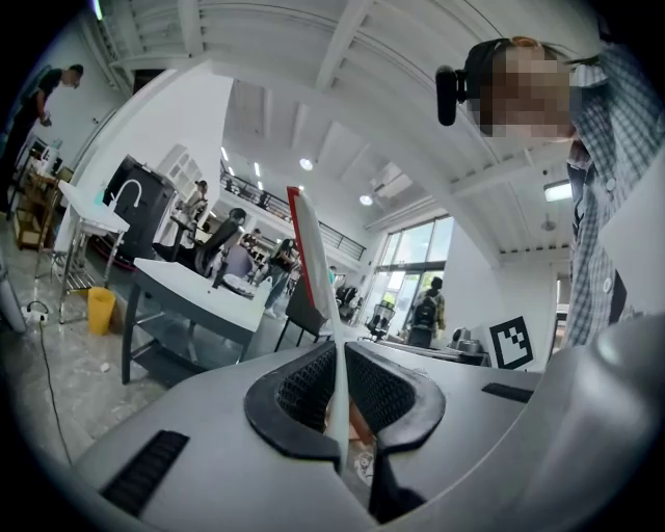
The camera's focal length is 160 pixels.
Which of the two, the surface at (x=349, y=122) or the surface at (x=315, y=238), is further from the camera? the surface at (x=349, y=122)
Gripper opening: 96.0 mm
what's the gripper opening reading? 96.0 mm
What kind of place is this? A big, busy indoor workshop or lab-type space with white walls and a high beamed ceiling.
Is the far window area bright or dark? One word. Bright
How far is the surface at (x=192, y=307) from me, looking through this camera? 52.5cm
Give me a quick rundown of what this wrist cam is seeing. Fisheye view with black textured gripper fingers at the bottom and a thin white piece with a red edge standing up between them. A person in a checked shirt with a black device on their head is close on the right, face pixelated. Behind are tables, a yellow bin, a black-and-white square marker and several other people.
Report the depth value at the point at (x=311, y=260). 11.2cm
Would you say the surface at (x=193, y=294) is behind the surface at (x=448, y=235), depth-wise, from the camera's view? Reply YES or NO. NO
